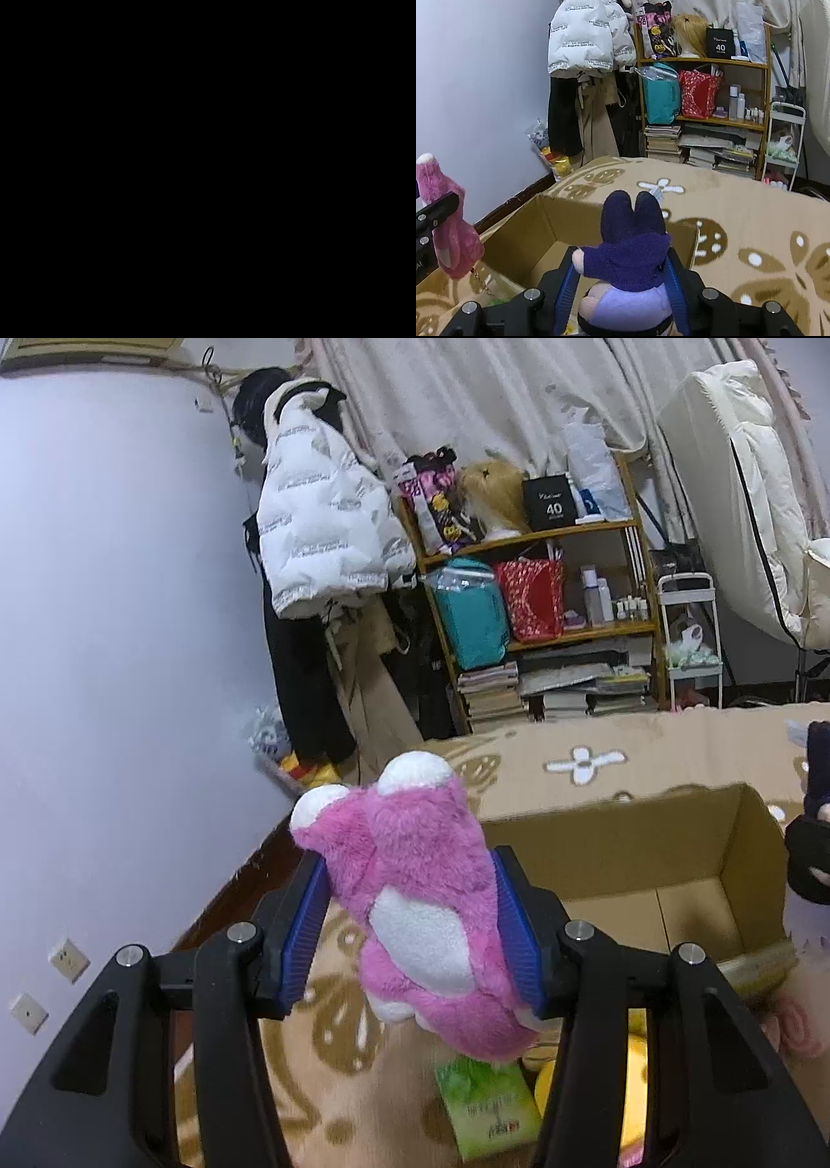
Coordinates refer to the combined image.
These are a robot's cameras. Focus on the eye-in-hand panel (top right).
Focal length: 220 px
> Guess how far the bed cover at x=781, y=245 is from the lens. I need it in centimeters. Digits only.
30.5
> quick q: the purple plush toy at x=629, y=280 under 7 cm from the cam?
no
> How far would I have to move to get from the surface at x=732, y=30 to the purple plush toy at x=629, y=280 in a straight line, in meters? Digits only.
1.208
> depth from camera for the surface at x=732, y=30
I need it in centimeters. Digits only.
84.5
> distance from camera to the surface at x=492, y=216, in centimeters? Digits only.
110.4
